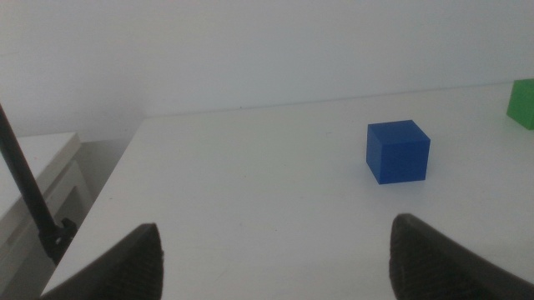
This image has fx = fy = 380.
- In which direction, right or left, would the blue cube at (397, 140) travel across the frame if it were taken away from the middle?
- Right
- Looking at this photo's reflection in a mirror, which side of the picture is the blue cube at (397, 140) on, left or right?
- Left
